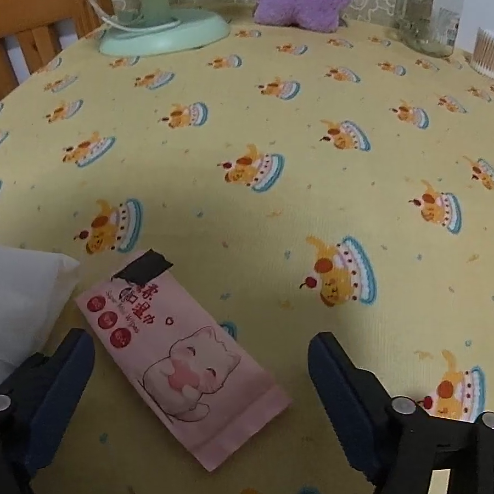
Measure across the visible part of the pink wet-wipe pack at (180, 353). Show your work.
True size ≈ 3.9 cm
Edges: (137, 391), (216, 322)
Size in the image = √((216 - 137)² + (391 - 322)²) = 105 px
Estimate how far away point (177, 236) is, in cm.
16.5
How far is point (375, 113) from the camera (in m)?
0.228
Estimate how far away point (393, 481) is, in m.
0.046
